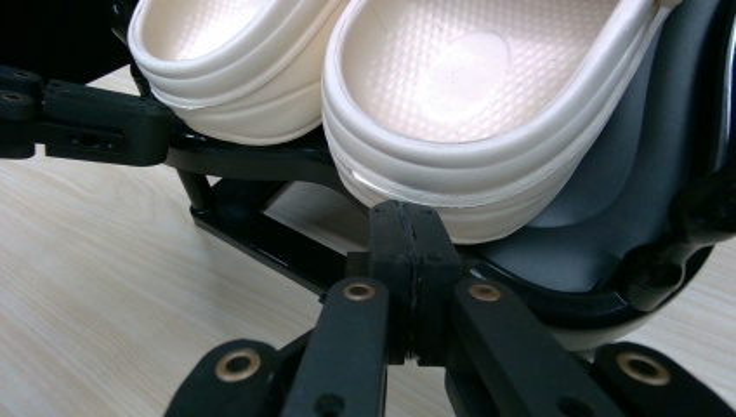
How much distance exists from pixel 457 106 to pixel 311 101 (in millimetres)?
62

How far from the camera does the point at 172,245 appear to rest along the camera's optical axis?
27.4cm

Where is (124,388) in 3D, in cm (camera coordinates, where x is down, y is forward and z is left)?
(10.0, 20.7, 13.5)

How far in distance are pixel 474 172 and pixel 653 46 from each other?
127 millimetres

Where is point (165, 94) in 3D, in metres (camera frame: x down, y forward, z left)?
(-0.046, 0.153, 0.082)

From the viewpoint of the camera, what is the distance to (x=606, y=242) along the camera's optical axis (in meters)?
0.135

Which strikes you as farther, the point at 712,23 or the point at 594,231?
the point at 712,23

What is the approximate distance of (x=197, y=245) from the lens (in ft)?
0.900

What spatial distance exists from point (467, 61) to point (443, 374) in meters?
0.164

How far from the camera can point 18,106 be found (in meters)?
0.120

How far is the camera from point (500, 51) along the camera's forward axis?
141 millimetres

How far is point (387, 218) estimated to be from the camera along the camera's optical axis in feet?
0.319

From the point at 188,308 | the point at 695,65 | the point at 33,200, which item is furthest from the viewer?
the point at 33,200

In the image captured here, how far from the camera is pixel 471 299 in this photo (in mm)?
70

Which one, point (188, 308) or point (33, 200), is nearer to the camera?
point (188, 308)

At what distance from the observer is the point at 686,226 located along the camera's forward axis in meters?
0.101

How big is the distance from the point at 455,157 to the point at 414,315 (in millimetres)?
48

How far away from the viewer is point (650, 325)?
0.760 ft

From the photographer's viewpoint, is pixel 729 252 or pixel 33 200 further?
pixel 33 200

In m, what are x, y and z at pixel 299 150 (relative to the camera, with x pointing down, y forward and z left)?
(-0.027, 0.174, 0.031)

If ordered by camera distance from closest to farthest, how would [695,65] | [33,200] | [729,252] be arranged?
[695,65] → [729,252] → [33,200]

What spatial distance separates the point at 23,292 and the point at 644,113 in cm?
36.9

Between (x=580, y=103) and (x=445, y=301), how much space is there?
0.258 ft
